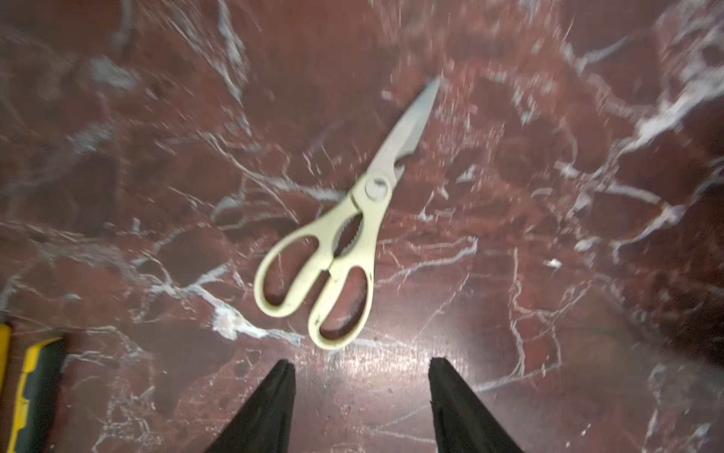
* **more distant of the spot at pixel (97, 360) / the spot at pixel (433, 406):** The spot at pixel (97, 360)
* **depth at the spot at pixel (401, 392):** 192 mm
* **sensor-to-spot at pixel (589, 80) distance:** 193 mm
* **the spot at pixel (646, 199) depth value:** 198 mm
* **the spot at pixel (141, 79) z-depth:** 178 mm
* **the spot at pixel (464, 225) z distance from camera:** 192 mm
